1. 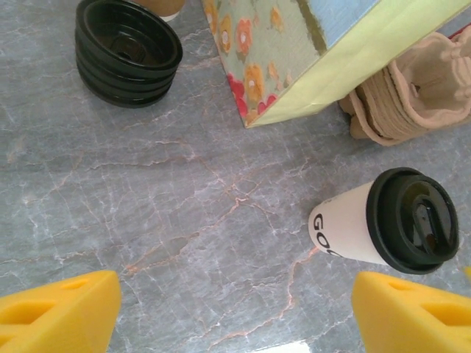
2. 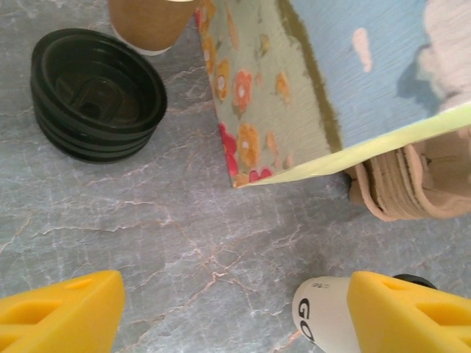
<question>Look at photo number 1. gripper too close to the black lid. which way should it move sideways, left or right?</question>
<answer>left</answer>
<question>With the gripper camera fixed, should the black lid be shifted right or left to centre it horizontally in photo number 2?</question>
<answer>right</answer>
